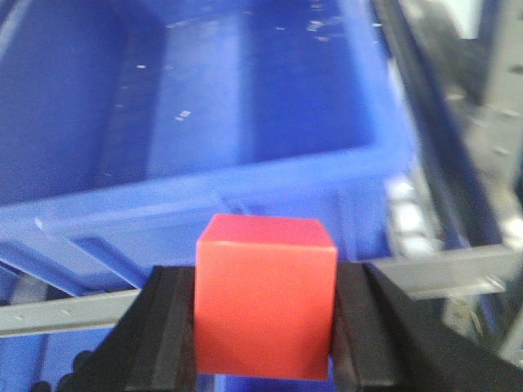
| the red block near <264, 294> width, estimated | 0.034 meters. |
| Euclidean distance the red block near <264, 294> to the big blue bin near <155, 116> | 0.484 meters. |
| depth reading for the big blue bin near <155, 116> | 0.546 meters. |
